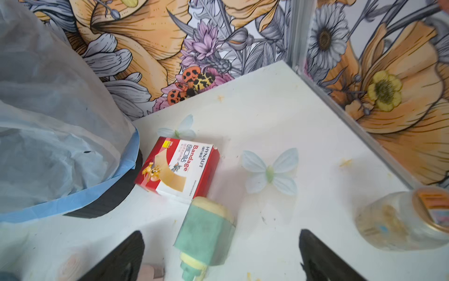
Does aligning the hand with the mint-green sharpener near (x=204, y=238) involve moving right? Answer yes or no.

no

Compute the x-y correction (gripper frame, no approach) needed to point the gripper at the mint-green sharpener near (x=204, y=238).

20mm left / 82mm down

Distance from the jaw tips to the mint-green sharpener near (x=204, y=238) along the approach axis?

56mm

